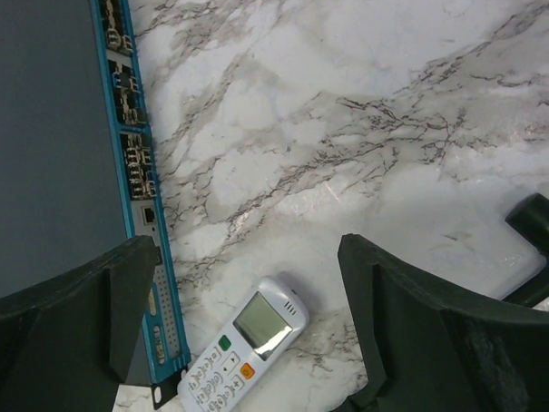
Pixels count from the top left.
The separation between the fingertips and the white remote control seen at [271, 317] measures twelve centimetres.
